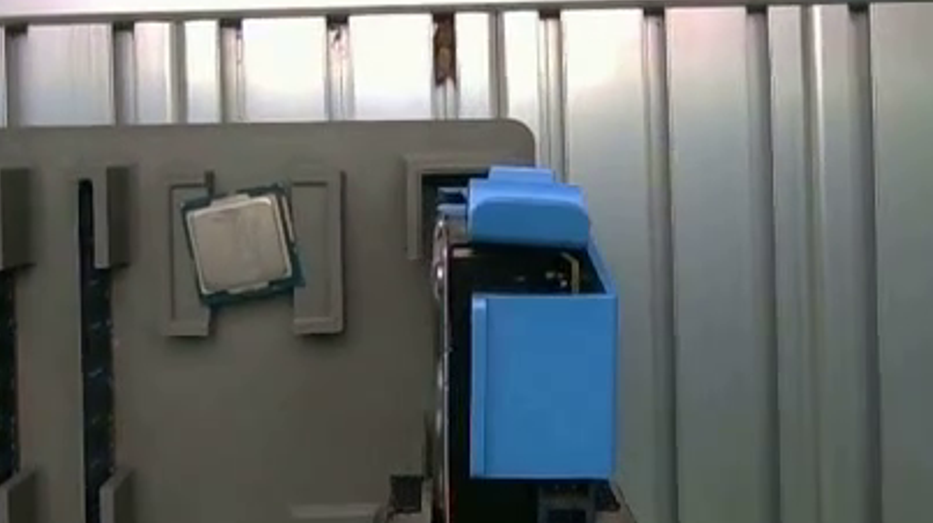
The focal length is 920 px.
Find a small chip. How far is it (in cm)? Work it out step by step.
Location: (239, 232)
Opposite edges: (232, 195), (252, 295)
Span in pixels = √((252 - 232)² + (295 - 195)²) = 102 px
True span ≈ 3.6 cm
Distance from the camera = focal length × true span / span in pixels = 920 × 3.6 / 102 = 32.5 cm
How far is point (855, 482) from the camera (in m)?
0.352
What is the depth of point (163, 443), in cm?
33.2
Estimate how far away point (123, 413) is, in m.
0.332
